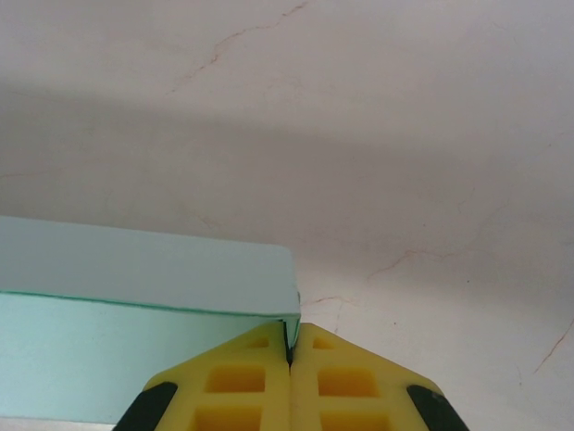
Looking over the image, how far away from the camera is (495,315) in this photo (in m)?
0.216

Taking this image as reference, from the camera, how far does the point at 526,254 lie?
221mm

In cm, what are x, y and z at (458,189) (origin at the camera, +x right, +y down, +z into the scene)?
(10.5, -1.6, 22.2)

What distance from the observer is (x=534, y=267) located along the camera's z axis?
0.221 meters

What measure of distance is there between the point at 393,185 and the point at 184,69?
142mm

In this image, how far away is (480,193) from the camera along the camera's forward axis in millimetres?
223

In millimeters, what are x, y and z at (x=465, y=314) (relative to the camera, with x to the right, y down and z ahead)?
(105, 59, 214)

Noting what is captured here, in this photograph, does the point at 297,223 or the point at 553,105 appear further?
the point at 553,105

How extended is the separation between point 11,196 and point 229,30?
6.18 inches

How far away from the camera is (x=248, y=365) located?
7.0 cm

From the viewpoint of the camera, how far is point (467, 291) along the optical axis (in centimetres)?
21.6

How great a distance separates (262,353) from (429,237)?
0.555 ft

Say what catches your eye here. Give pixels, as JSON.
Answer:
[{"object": "paper box", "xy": [131, 271]}]

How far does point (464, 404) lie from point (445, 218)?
10.8 centimetres

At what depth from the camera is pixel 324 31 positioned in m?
0.225

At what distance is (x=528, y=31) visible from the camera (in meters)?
0.238

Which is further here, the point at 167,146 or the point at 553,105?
the point at 553,105

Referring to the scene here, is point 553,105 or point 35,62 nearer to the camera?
point 35,62
